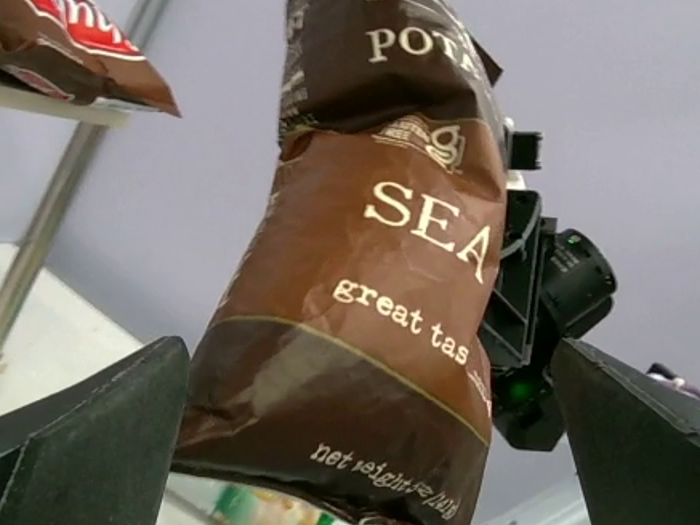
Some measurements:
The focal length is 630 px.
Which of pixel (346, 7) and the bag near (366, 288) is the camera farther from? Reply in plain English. In this photo, of pixel (346, 7) and the bag near (366, 288), the more distant one is pixel (346, 7).
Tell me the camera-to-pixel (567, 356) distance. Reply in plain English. Measured from the camera, pixel (567, 356) is 0.140 m away.
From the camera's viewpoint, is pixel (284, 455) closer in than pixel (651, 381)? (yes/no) No.
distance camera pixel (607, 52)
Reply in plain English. The depth of pixel (607, 52) is 0.771 m.
